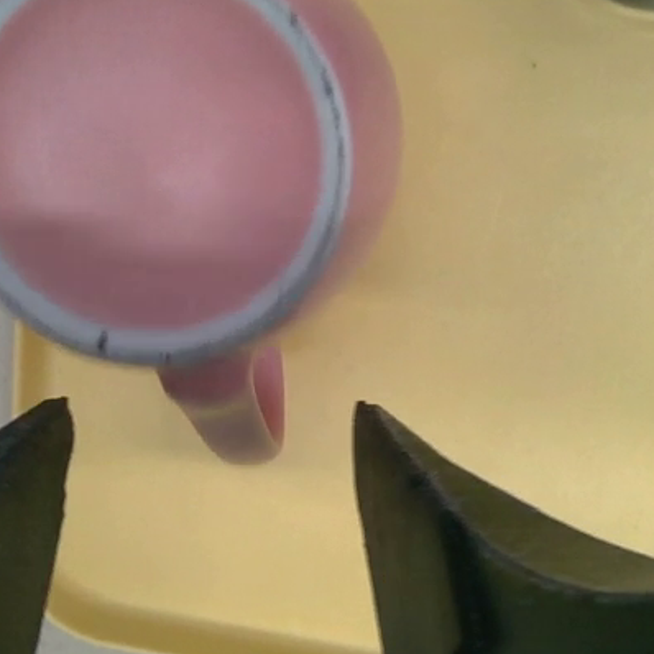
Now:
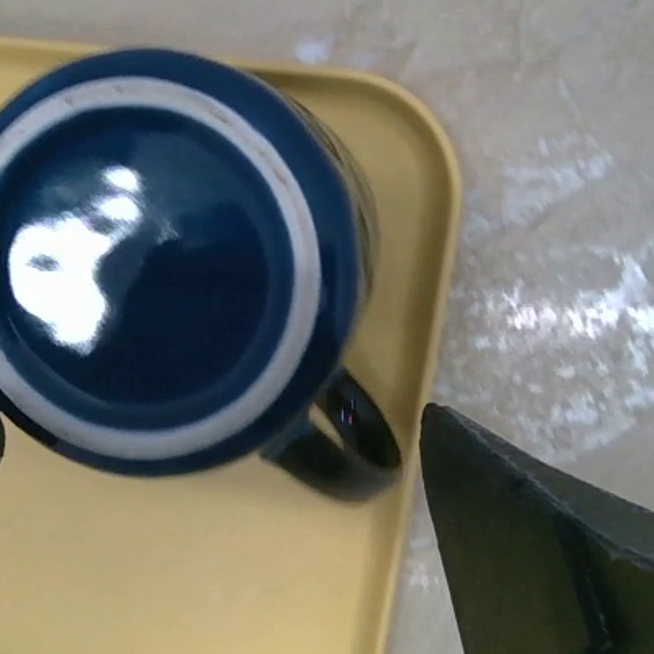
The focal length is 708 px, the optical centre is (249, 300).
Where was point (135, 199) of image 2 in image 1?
out of view
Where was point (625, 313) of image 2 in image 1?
out of view
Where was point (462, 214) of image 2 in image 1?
out of view
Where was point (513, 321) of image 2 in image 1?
out of view
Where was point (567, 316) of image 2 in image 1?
out of view
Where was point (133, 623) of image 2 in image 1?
[528, 315]
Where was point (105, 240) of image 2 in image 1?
out of view
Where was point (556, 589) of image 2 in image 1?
on the gripper
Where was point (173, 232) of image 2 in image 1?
out of view
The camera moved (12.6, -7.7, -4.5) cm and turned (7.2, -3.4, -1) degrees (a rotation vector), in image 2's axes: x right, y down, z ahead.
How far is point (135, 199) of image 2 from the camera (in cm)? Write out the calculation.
Match in image 1: out of view, so can't triangulate
Estimated depth ≈ 13.0 cm
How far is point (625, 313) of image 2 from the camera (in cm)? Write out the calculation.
Match in image 1: out of view, so can't triangulate
Estimated depth ≈ 19.3 cm
